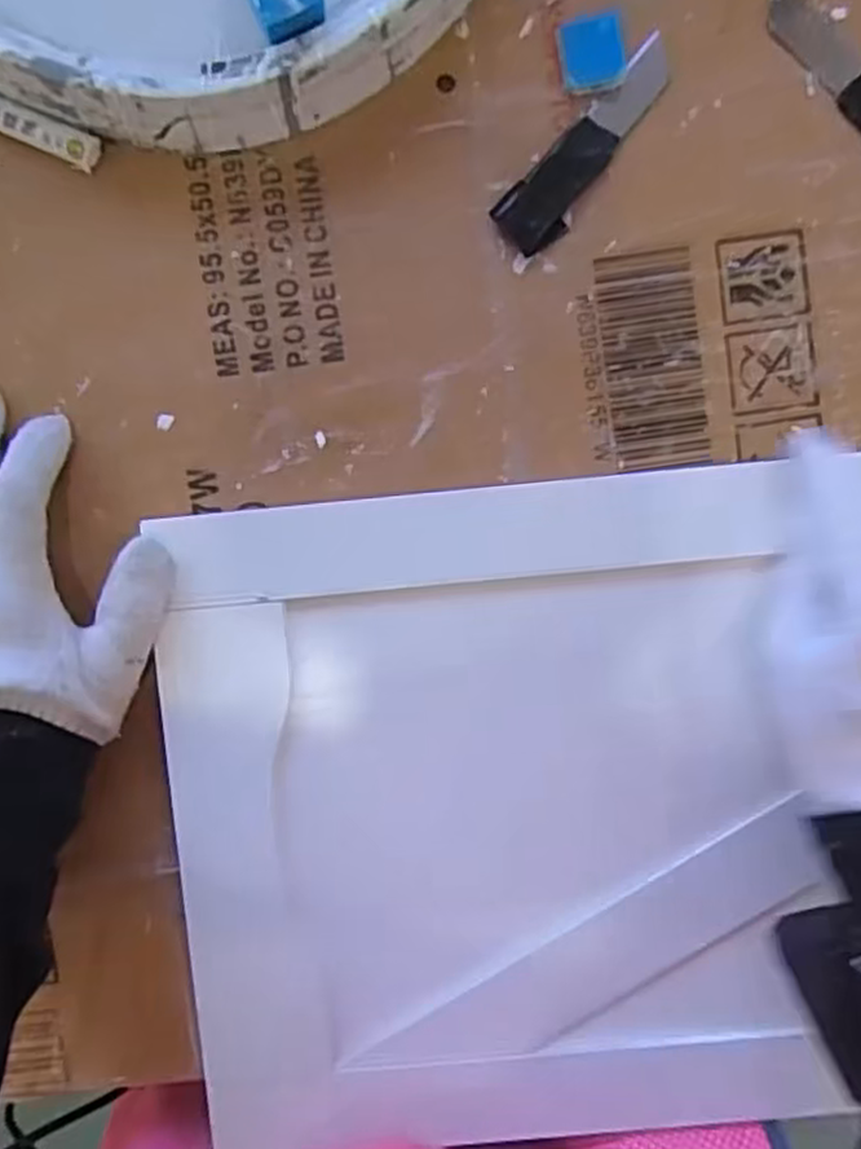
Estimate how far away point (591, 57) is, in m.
0.350
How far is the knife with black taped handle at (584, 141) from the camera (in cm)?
35.9
